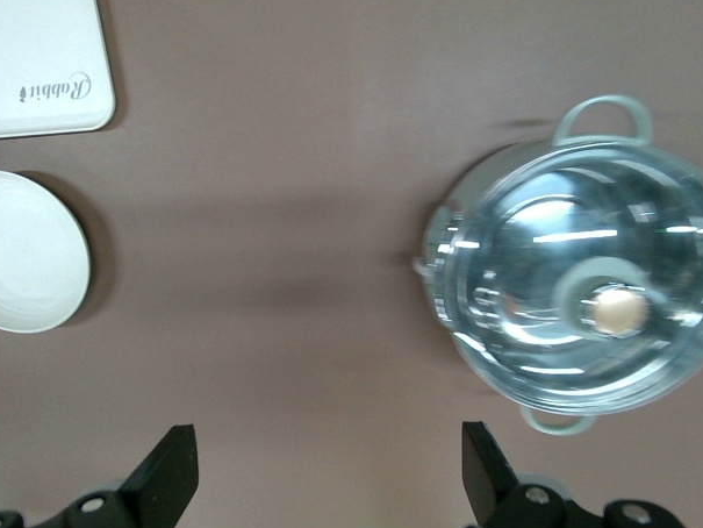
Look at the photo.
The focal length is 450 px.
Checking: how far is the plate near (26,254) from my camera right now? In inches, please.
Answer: 22.1 in
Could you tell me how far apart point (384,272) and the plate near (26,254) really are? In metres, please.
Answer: 0.445 m
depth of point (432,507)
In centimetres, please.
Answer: 60.0 cm
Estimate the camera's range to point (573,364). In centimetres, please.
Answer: 43.5 cm
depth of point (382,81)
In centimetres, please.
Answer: 47.2 cm
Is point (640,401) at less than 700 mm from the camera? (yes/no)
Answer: yes
